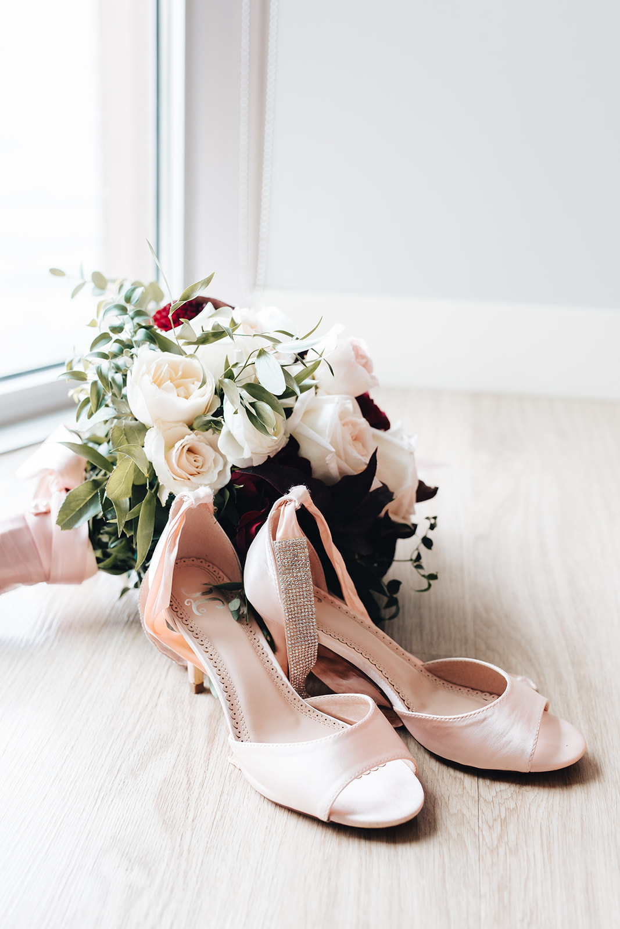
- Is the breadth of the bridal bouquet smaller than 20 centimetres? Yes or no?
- No.
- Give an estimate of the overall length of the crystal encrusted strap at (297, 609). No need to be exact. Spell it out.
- Nine centimetres.
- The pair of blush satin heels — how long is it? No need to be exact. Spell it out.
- Twenty-six centimetres.
